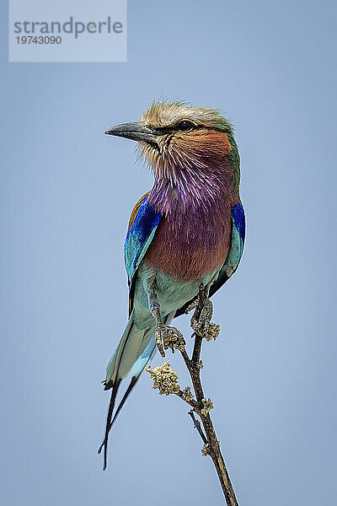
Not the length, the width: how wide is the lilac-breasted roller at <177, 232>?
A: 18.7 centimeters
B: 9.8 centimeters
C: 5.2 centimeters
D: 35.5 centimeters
B
